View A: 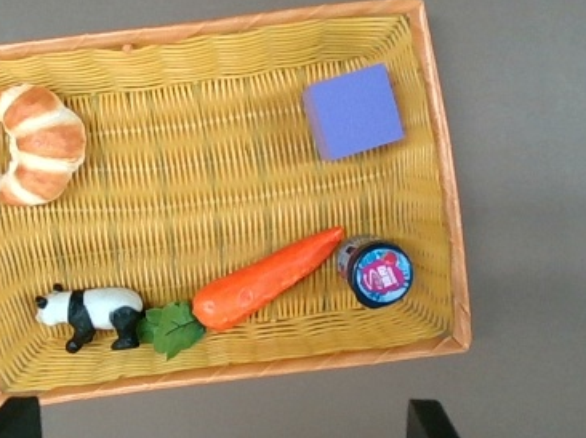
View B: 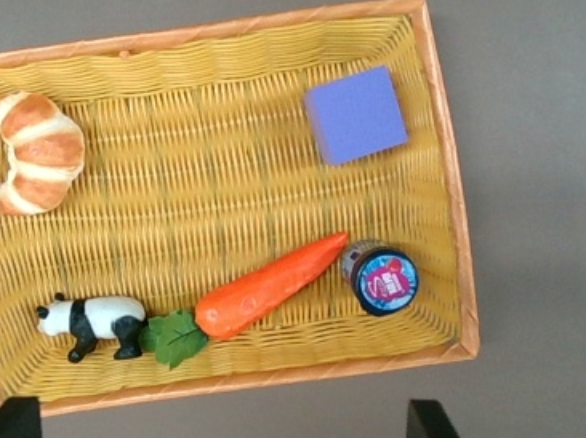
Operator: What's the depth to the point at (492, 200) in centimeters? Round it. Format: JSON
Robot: {"estimate_cm": 55}
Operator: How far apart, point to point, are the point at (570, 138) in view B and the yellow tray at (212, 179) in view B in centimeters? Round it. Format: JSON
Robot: {"estimate_cm": 31}
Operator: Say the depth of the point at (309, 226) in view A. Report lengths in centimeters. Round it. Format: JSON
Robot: {"estimate_cm": 55}
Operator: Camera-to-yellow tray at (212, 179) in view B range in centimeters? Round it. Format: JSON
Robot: {"estimate_cm": 53}
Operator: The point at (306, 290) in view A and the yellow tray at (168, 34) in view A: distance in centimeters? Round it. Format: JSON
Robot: {"estimate_cm": 24}
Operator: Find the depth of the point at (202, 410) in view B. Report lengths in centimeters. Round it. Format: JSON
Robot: {"estimate_cm": 55}
